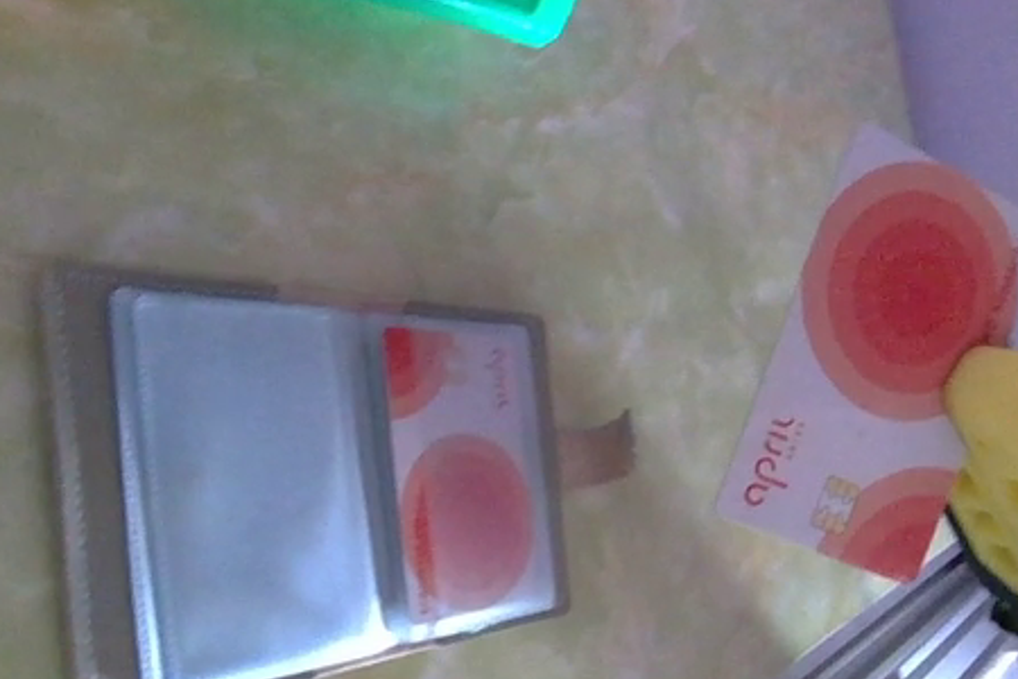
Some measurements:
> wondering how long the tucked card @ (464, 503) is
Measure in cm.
9.4
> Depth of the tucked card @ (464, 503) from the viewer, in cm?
27.0
